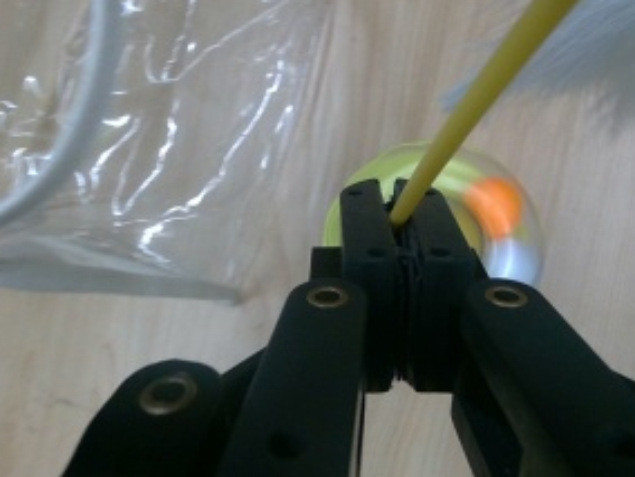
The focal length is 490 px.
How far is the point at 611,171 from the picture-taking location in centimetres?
28.5

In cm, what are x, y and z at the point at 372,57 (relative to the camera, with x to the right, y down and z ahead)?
(3.7, -12.2, 32.4)

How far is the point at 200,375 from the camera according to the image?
0.211 feet

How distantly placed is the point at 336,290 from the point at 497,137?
25.8cm

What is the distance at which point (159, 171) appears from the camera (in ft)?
1.162

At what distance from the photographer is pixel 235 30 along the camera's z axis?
0.349 m

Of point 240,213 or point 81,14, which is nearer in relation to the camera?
point 240,213

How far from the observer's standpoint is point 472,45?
309 mm

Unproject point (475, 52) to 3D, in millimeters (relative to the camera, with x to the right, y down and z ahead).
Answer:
(103, -122, 308)

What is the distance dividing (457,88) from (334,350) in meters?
0.282

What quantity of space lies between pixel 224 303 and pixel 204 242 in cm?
4.4

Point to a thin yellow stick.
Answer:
[486, 83]

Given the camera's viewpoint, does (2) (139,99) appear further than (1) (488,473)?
Yes

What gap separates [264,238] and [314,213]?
38mm

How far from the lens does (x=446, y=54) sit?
31.2cm

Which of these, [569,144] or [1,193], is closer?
[569,144]

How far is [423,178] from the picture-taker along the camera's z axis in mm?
97

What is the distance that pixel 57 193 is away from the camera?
1.222ft
